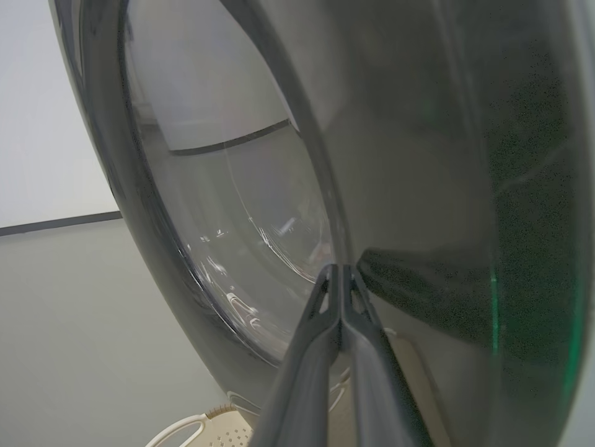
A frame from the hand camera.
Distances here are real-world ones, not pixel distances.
Measure the straight-line distance from the spot at pixel x=119, y=250 to the spot at pixel x=51, y=356.
19.3 in.
Guess how far the spot at pixel x=62, y=415 is from the lens.
23.6 in.
If I'm looking through this camera, how far away is the spot at pixel x=94, y=289?
39.1 in.
Could you estimate how far the spot at pixel x=25, y=361 is from the camera?
29.6 in.
The spot at pixel x=51, y=356 or the spot at pixel x=169, y=390: which one is nearer the camera?
The spot at pixel x=169, y=390.
